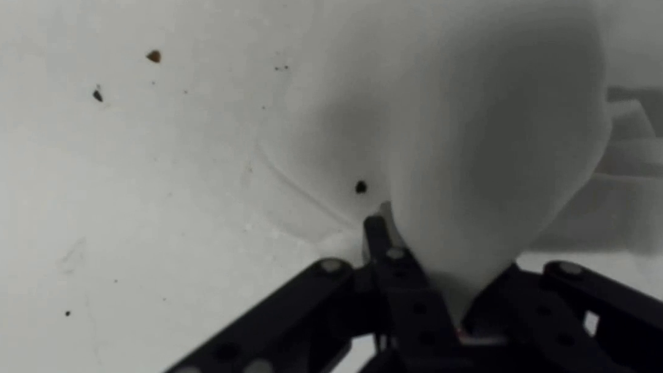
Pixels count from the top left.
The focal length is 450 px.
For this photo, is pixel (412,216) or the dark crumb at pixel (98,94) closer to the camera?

pixel (412,216)

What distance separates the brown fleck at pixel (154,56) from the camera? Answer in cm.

18.0

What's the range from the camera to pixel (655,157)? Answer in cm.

17.1

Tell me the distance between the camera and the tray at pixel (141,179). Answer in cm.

19.7

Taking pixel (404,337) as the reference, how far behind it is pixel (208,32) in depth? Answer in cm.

8.7

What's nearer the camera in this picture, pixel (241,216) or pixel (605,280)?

pixel (605,280)

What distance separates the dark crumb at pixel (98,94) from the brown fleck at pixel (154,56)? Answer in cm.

3.0

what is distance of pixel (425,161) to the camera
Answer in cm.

13.3

